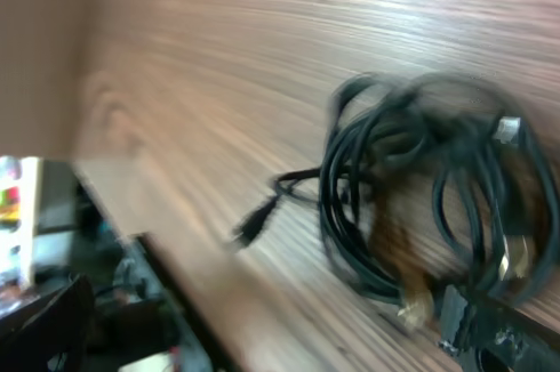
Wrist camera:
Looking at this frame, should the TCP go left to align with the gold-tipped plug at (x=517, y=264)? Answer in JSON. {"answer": false}
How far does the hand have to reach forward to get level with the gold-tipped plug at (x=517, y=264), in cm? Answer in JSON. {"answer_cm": 7.4}
